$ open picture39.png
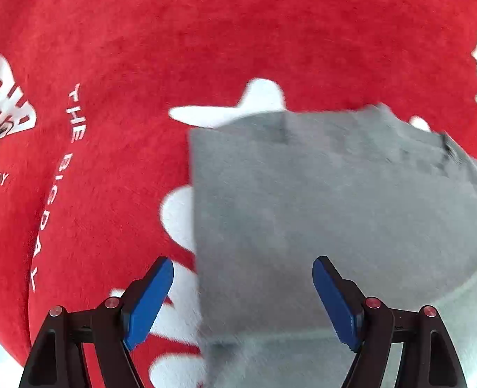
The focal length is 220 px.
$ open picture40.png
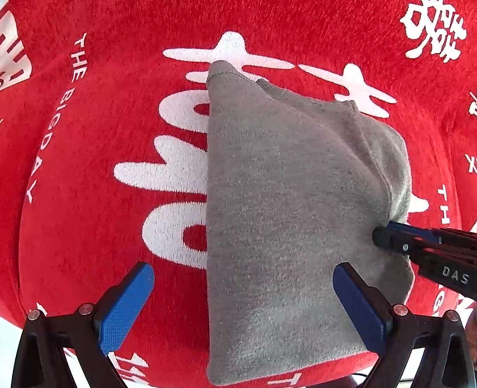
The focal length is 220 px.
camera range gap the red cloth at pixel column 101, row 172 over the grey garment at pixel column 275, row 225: 5.4 cm
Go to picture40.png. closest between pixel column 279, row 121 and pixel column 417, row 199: Pixel column 279, row 121
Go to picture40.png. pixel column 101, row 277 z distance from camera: 17.6 cm
